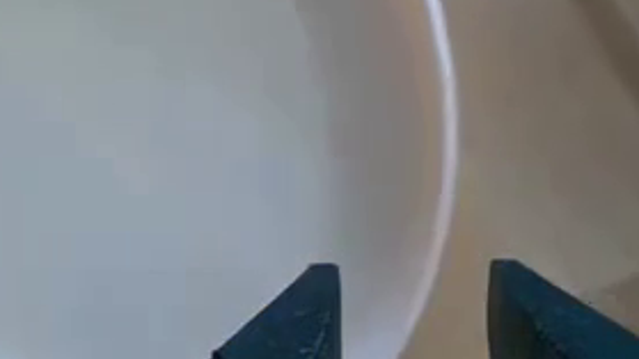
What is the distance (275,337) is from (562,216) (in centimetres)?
9.1

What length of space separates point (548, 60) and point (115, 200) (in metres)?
0.108

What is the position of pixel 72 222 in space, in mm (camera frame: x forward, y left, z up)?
(192, 63, -11)

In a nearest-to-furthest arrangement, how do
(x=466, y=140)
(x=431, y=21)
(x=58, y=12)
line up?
(x=431, y=21)
(x=466, y=140)
(x=58, y=12)

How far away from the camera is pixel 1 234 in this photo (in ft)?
0.659

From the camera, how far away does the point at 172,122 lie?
175mm

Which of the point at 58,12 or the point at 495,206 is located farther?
the point at 58,12

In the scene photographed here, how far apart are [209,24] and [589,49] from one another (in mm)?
81

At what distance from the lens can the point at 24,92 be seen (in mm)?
188

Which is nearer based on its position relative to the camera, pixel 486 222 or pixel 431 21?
pixel 431 21

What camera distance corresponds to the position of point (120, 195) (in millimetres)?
185

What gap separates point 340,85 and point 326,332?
0.279ft

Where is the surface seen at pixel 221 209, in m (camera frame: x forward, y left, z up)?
(0.176, 0.023, -0.007)

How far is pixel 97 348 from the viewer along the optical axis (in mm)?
198

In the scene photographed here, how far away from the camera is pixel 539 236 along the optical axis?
15.4 centimetres

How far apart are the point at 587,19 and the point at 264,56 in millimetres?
67

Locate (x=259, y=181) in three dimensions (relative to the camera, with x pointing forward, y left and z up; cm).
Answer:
(17.1, 1.3, 0.0)

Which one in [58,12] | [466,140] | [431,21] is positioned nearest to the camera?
[431,21]

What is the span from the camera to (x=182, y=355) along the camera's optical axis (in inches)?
7.47

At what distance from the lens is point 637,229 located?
5.80 inches

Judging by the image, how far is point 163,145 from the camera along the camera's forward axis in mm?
178

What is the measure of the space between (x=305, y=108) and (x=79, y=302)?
84mm

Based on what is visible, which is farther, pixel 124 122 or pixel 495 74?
pixel 124 122
